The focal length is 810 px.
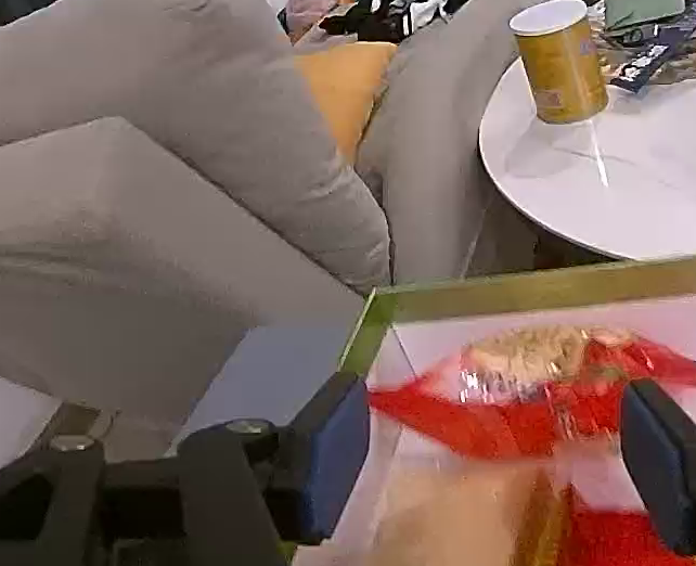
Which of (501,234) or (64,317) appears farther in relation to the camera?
(501,234)

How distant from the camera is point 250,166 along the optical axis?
59.7 cm

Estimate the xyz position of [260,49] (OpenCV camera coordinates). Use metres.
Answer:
(-0.066, -0.166, 0.563)

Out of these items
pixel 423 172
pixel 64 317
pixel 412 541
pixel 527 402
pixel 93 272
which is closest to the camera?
pixel 527 402

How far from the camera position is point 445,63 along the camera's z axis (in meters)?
0.873

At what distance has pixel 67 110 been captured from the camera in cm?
55.0

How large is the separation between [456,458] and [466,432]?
0.147ft

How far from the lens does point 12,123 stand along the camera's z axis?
0.569 m

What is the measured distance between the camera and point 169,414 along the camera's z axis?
955mm

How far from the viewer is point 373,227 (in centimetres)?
72.7

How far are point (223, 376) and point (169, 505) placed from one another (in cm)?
44.5

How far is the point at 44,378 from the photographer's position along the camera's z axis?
893mm

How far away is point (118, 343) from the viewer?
0.697m

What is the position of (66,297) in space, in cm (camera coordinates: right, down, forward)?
(-21.8, 1.5, 59.8)

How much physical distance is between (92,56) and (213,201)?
0.445ft

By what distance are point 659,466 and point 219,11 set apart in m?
0.491

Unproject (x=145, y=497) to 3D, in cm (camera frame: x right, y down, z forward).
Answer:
(-2.4, 2.5, 9.1)

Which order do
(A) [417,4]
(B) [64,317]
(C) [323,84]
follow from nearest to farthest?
(B) [64,317], (C) [323,84], (A) [417,4]

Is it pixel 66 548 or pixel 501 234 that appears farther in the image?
pixel 501 234

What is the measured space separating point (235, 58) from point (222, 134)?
0.184 ft

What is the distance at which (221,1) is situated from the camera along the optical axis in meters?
0.525

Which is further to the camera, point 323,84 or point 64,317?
point 323,84

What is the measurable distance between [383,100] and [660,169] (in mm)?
455
